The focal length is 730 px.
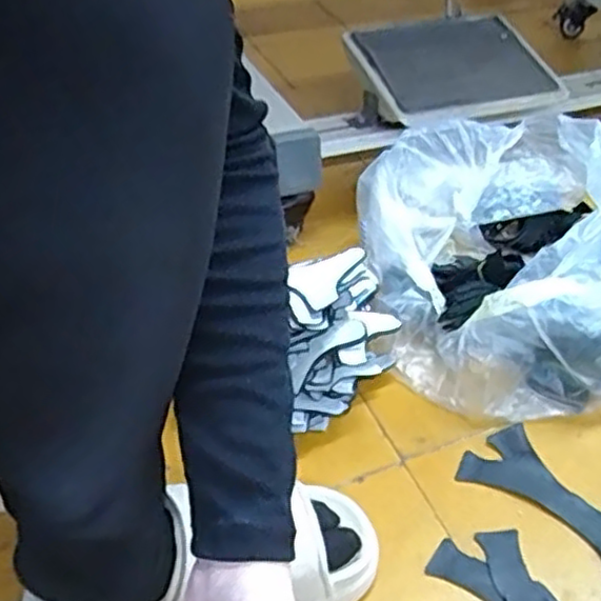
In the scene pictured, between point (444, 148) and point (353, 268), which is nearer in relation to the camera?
point (353, 268)

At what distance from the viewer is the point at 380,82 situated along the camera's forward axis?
96.3cm

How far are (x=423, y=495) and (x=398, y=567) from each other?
0.08 metres

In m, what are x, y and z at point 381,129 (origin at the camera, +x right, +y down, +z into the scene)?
(0.108, -0.215, 0.961)

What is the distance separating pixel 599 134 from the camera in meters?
0.74

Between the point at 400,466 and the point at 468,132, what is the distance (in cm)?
38.5

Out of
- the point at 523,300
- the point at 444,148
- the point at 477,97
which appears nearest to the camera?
the point at 523,300

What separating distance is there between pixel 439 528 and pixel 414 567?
0.141ft

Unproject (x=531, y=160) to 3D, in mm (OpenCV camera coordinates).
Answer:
(273, -164, 856)

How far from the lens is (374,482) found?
62.6cm

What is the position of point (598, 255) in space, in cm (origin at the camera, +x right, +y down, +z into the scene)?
(27.7, -4.2, 65.8)

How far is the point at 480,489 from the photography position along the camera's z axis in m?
0.61

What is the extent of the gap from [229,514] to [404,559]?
0.860 feet

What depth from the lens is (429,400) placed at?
691 mm

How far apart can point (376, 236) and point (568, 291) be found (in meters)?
0.23

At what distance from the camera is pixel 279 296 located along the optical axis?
0.40 metres

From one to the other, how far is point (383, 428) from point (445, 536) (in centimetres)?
13.0

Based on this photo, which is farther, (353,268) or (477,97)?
(477,97)

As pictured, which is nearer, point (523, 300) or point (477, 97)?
point (523, 300)

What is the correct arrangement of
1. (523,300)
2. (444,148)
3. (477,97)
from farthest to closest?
(477,97), (444,148), (523,300)

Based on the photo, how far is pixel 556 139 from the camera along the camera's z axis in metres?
0.84

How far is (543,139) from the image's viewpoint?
0.86 meters

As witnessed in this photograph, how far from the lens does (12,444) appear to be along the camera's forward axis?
354mm
